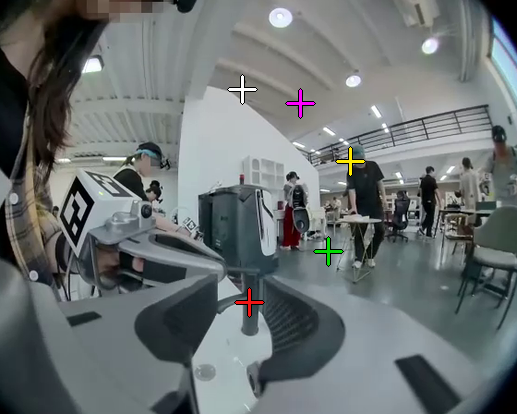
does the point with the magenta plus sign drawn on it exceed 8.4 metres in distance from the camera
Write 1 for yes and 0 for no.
0

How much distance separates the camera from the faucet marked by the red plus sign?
0.29 metres

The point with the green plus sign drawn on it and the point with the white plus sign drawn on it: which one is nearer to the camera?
the point with the green plus sign drawn on it

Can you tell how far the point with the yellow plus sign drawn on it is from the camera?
4.64 metres

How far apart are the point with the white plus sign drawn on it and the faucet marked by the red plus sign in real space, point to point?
6.28 metres

